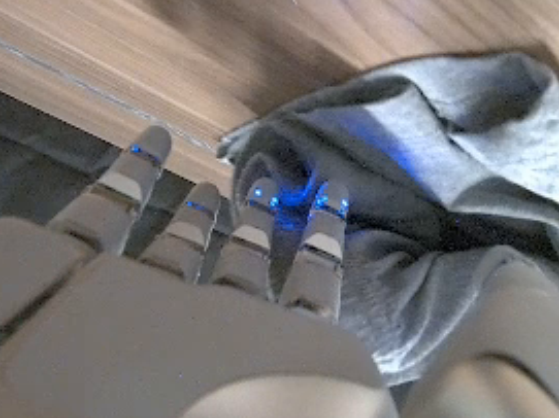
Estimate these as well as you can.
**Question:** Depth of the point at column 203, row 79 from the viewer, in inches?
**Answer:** 10.0 in

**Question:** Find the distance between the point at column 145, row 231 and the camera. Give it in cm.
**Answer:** 63.9 cm

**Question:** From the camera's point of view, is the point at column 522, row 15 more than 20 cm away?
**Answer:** No

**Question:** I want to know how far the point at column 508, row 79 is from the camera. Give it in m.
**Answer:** 0.130 m

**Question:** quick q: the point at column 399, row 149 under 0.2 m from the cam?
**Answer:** Yes

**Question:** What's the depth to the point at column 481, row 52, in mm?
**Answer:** 139 mm

